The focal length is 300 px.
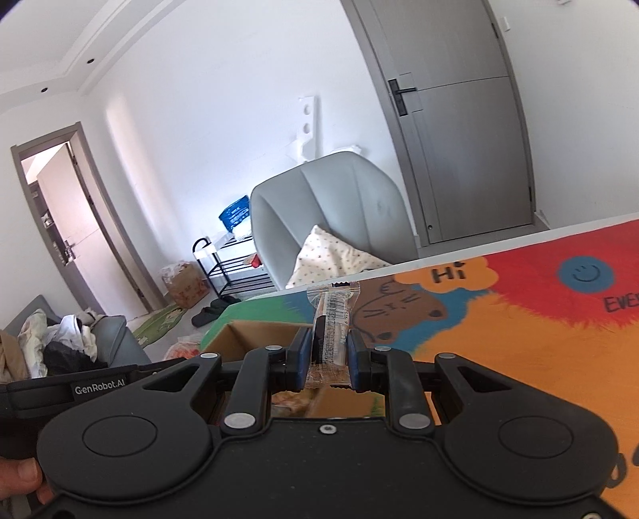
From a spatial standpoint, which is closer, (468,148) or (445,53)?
(445,53)

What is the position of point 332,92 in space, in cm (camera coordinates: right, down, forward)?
(2.8, -104.8, 161.5)

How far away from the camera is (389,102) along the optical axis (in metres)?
1.582

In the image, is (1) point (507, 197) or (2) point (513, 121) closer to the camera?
(2) point (513, 121)

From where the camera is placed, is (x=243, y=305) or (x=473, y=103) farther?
(x=473, y=103)

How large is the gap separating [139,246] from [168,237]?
1.100 feet

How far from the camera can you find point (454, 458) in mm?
43

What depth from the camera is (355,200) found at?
3.066 feet

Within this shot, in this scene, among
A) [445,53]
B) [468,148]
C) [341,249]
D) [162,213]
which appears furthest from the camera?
[162,213]

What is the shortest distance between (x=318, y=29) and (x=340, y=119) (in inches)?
24.64

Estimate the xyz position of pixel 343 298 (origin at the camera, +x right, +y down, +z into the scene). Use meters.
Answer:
(0.008, 0.018, 0.155)

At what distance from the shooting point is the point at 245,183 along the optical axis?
204.5 cm

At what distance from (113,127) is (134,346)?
1.991 meters

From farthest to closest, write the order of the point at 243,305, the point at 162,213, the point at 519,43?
the point at 162,213, the point at 519,43, the point at 243,305

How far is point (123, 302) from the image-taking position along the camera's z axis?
8.649ft

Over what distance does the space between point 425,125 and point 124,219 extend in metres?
2.612

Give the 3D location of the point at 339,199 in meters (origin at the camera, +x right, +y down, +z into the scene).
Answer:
(0.035, -0.204, 0.935)

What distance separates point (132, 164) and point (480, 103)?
9.033 ft

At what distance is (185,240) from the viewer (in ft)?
7.980

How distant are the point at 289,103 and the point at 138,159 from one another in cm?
146.3

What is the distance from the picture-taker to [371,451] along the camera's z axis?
48 mm

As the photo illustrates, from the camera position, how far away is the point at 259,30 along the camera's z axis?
1.457m

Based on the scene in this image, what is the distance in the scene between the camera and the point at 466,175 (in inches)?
67.31
